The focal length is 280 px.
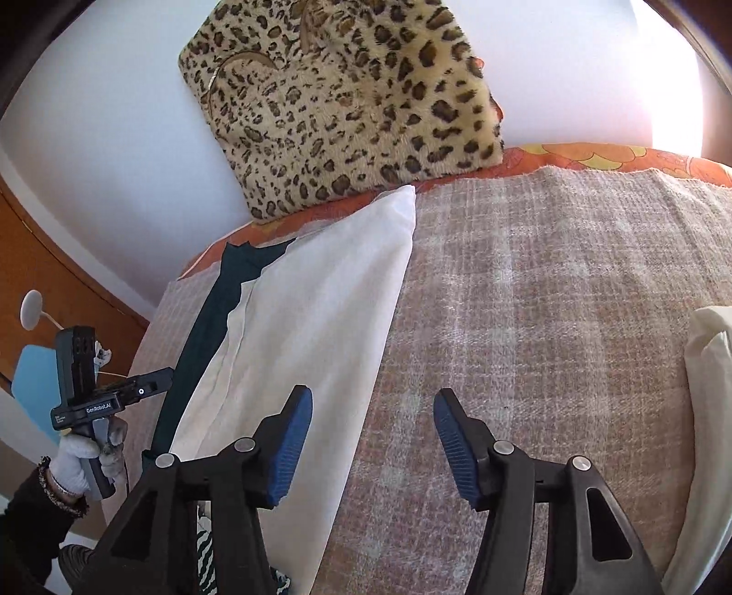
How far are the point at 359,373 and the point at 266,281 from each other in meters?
0.13

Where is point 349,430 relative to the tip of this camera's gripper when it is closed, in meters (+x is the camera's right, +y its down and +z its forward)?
(-0.012, 0.024, 0.014)

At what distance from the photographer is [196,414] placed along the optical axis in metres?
0.18

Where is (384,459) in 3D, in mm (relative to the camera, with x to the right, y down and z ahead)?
(7, 70, 128)

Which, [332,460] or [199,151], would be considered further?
[199,151]

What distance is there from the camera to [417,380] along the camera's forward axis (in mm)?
144

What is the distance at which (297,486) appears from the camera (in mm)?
137

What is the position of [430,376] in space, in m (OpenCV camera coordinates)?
(0.032, 0.030, 0.141)

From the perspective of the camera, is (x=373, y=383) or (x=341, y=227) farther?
(x=341, y=227)

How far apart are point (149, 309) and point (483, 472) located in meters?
1.93

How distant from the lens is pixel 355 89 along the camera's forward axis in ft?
0.73

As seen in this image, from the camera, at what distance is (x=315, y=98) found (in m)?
0.24

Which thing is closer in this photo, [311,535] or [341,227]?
[311,535]

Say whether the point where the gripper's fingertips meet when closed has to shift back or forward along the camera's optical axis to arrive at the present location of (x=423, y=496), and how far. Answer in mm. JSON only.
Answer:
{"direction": "back", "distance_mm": 20}

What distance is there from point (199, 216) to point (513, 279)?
2.339 ft

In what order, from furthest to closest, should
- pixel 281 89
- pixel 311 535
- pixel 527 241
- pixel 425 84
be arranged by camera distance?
pixel 281 89, pixel 425 84, pixel 527 241, pixel 311 535

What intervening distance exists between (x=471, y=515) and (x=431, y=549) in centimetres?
2.4

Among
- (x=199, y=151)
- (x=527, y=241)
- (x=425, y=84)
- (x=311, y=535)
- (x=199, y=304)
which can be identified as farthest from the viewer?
(x=199, y=151)

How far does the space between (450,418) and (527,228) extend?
139 millimetres

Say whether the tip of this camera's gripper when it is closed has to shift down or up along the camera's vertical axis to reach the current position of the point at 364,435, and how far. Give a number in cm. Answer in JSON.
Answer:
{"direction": "down", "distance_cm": 2.5}

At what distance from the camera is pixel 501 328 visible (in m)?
0.14

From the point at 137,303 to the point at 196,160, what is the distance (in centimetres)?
141.4

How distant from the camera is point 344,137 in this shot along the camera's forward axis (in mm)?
262

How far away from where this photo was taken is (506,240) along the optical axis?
6.44 inches

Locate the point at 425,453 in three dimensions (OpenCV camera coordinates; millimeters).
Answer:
(26, 64, 121)

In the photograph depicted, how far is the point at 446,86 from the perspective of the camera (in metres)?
0.18

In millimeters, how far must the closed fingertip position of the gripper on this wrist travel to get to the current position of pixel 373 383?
25
